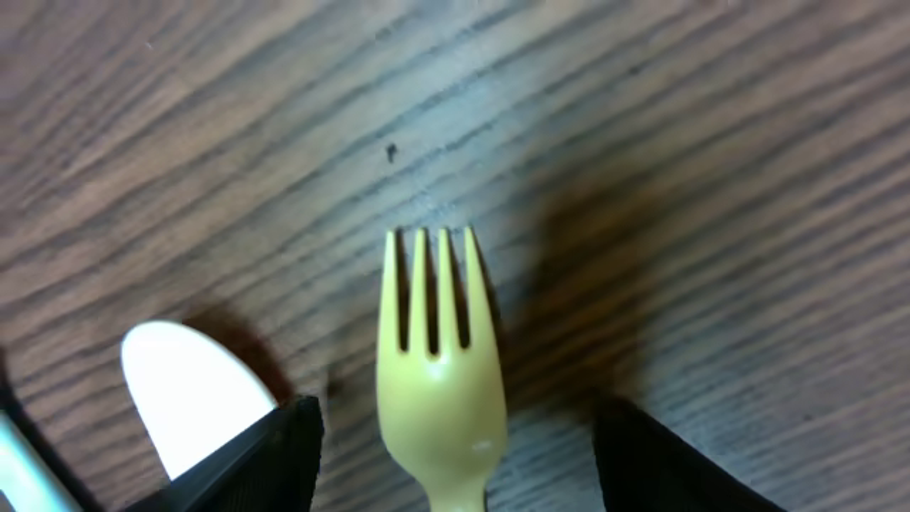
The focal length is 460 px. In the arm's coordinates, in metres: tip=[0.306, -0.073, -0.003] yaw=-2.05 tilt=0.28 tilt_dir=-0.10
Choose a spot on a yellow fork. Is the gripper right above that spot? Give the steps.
Yellow fork: at (438, 384)
Where the gripper would land: (449, 422)
Error right in the image ≈ -0.002 m
Error up in the image ≈ 0.009 m
Image right, in the arm's axes = (cos(yaw), sin(yaw)) = (cos(-2.05), sin(-2.05)) = (-0.461, -0.887)
Image up, in the arm's axes = (-sin(yaw), cos(yaw)) = (0.887, -0.461)
Move = error right × image right + error up × image up = -0.002 × (-0.461, -0.887) + 0.009 × (0.887, -0.461) = (0.009, -0.002) m
Goal = tip + move = (0.306, -0.073) + (0.009, -0.002) = (0.315, -0.075) m
Distance to move = √(0.009² + (-0.002)²) = 0.009 m
Lined up (within 0.02 m)? 0.009 < 0.02, so yes
